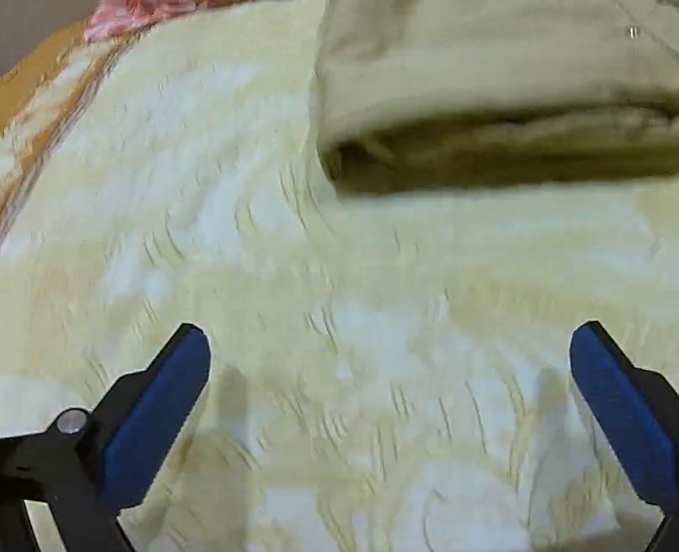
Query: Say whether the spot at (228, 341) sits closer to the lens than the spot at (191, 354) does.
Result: No.
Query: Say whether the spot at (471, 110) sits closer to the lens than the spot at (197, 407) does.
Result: No.
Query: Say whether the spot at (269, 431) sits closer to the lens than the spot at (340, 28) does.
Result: Yes.
